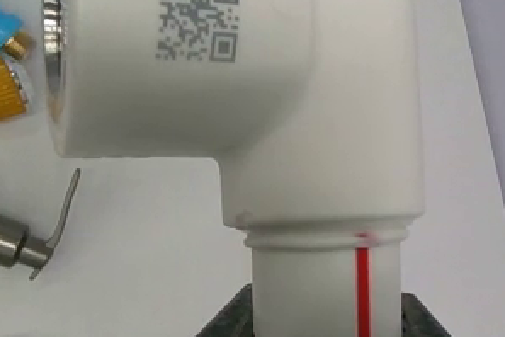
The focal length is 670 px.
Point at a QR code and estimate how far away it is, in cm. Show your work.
Position in the image: (199, 2)
Edges: (161, 15), (239, 17)
Span in pixels = √((239 - 161)² + (17 - 15)²) = 78 px
Real span ≈ 1.0 cm
Distance from the camera = focal length · real span / span in pixels = 670 · 1.0 / 78 = 8.6 cm
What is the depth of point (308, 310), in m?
0.107
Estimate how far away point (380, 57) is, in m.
0.101
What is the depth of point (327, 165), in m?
0.100
